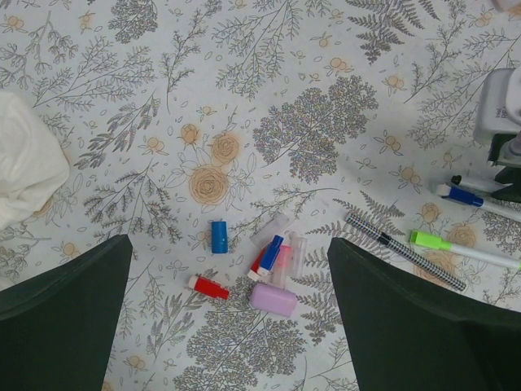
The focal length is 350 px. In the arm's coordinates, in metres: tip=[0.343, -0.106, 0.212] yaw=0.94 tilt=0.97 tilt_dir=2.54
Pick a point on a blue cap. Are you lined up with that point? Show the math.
Blue cap: pixel (218, 226)
Spot straight below the gripper: (241, 237)
Offset right in the picture ≈ -0.022 m
Offset up in the picture ≈ 0.011 m
Picture right, in the arm's axes = (cos(yaw), sin(yaw)) = (cos(0.94), sin(0.94)) = (0.590, 0.808)
Picture up, in the arm's axes = (-sin(yaw), cos(yaw)) = (-0.808, 0.590)
Move = offset right × picture right + offset up × picture up = -0.022 × (0.590, 0.808) + 0.011 × (-0.808, 0.590) = (-0.022, -0.011) m
Target = tip + move = (0.343, -0.106) + (-0.022, -0.011) = (0.321, -0.117) m
Distance to move = √((-0.022)² + (-0.011)²) = 0.025 m
Lined up (within 0.02 m)? 0.025 ≥ 0.02, so no
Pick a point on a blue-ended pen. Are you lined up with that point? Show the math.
Blue-ended pen: pixel (461, 195)
Spot straight below the gripper: (241, 237)
Offset right in the picture ≈ 0.209 m
Offset up in the picture ≈ 0.040 m
Picture right, in the arm's axes = (cos(yaw), sin(yaw)) = (cos(0.94), sin(0.94)) = (0.590, 0.808)
Picture up, in the arm's axes = (-sin(yaw), cos(yaw)) = (-0.808, 0.590)
Move = offset right × picture right + offset up × picture up = 0.209 × (0.590, 0.808) + 0.040 × (-0.808, 0.590) = (0.091, 0.192) m
Target = tip + move = (0.343, -0.106) + (0.091, 0.192) = (0.434, 0.086) m
Distance to move = √(0.091² + 0.192²) = 0.212 m
Lined up (within 0.02 m)? 0.212 ≥ 0.02, so no
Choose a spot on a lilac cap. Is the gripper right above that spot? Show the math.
Lilac cap: pixel (273, 300)
Spot straight below the gripper: (241, 237)
Offset right in the picture ≈ 0.030 m
Offset up in the picture ≈ -0.058 m
Picture right, in the arm's axes = (cos(yaw), sin(yaw)) = (cos(0.94), sin(0.94)) = (0.590, 0.808)
Picture up, in the arm's axes = (-sin(yaw), cos(yaw)) = (-0.808, 0.590)
Move = offset right × picture right + offset up × picture up = 0.030 × (0.590, 0.808) + (-0.058) × (-0.808, 0.590) = (0.065, -0.010) m
Target = tip + move = (0.343, -0.106) + (0.065, -0.010) = (0.408, -0.116) m
Distance to move = √(0.065² + (-0.010)²) = 0.066 m
Lined up (within 0.02 m)? 0.066 ≥ 0.02, so no
